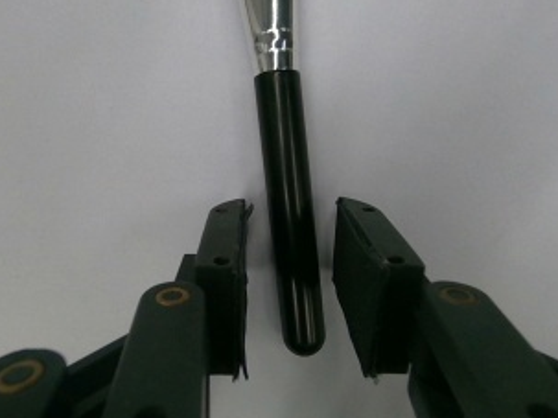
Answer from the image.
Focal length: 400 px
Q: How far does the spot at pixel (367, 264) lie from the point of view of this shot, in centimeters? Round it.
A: The camera is 8 centimeters from the spot at pixel (367, 264).
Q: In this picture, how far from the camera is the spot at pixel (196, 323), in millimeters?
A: The camera is 60 millimeters from the spot at pixel (196, 323).
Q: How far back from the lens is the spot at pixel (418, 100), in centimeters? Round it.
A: Looks like 11 centimeters.
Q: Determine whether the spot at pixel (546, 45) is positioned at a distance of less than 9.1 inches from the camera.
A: Yes.
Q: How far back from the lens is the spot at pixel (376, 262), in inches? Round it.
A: The spot at pixel (376, 262) sits about 3 inches away.
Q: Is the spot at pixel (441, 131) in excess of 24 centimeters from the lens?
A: No.
